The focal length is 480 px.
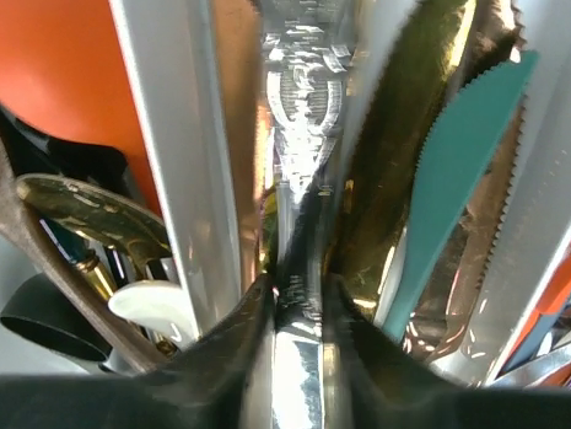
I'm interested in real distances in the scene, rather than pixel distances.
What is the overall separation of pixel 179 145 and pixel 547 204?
0.260ft

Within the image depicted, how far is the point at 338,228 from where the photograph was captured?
12.4 centimetres

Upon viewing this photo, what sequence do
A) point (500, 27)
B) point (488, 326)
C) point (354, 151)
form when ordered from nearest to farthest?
point (500, 27) < point (354, 151) < point (488, 326)

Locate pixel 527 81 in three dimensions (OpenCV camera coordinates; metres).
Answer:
(0.049, -0.027, 0.095)

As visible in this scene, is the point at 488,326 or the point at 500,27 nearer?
the point at 500,27

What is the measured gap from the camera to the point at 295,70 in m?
0.098

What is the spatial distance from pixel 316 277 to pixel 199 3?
7.2 centimetres

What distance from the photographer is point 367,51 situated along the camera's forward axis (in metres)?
0.095

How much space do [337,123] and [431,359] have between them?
2.03 inches

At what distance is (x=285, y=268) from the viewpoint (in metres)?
0.128

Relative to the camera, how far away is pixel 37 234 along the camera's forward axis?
0.130 m

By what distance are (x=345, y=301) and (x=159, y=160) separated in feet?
0.183

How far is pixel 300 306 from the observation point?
0.130m

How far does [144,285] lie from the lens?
13.3 centimetres

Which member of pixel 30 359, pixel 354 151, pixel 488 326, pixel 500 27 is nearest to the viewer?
pixel 500 27

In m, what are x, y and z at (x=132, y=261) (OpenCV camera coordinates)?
(-0.043, 0.013, 0.136)

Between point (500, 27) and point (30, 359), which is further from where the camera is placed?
point (30, 359)

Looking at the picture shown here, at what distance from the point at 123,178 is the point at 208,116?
0.025 metres

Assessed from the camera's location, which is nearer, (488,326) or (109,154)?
(109,154)

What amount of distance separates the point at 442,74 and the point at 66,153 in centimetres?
8.4

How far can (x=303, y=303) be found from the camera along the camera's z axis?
0.428 ft

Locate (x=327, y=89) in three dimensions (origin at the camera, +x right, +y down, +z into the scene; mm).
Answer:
(9, -26, 99)

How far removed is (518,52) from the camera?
9.1 centimetres
